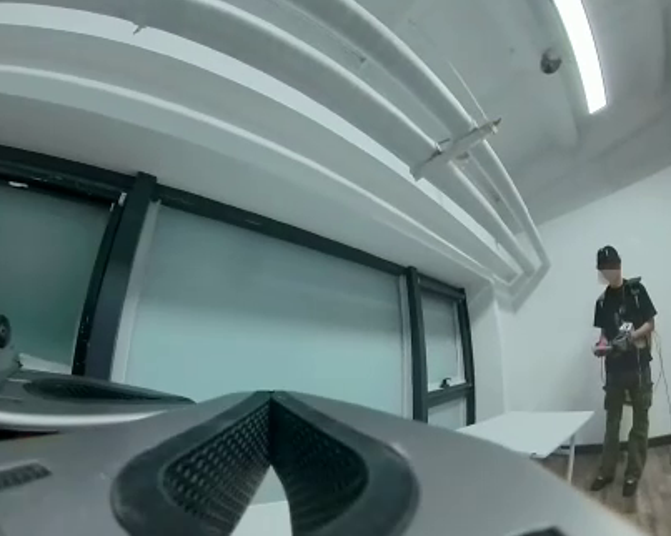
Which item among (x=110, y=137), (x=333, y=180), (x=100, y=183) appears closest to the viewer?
(x=110, y=137)

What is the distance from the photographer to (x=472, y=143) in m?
0.988

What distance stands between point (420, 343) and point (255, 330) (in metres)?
1.100

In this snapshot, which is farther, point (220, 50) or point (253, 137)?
point (253, 137)

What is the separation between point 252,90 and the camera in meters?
0.748

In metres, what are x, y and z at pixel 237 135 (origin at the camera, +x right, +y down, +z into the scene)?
(-0.328, -0.479, 0.788)

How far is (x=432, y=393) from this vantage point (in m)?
1.671

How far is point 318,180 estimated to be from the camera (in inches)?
39.31

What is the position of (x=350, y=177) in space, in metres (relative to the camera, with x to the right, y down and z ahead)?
(0.081, -0.428, 1.183)

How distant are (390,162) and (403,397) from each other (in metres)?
1.375

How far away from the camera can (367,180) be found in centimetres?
123.6

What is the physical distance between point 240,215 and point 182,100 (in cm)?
51.7

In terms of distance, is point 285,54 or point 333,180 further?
point 333,180

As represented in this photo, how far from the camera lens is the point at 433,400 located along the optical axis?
5.629ft

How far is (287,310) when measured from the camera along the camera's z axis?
3.711 feet

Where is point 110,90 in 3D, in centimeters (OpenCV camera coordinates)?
(-67.3, -59.2, 49.7)

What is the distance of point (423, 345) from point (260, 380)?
1.115m

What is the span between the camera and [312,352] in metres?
1.167

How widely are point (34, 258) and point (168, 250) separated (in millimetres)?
515

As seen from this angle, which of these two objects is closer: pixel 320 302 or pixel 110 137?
pixel 110 137

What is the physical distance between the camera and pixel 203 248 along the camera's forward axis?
36.53 inches

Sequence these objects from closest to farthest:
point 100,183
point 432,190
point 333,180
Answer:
point 100,183, point 333,180, point 432,190

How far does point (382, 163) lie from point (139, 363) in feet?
4.284
